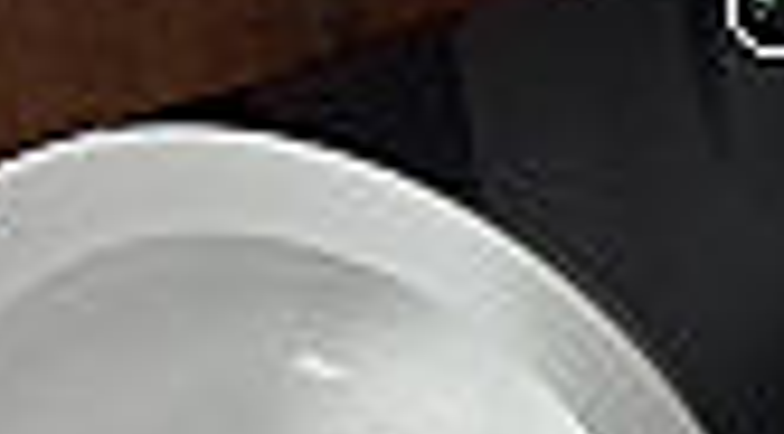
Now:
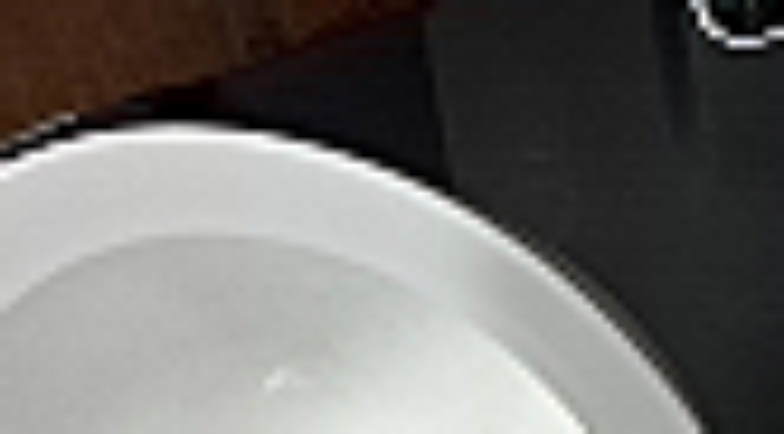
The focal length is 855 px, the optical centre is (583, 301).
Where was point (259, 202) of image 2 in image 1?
moved
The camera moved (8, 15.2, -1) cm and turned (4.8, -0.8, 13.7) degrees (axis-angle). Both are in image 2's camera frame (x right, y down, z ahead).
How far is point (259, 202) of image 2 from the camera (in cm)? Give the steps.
Match in image 1: it moved, so can't triangulate
Depth by eye ≈ 13.3 cm
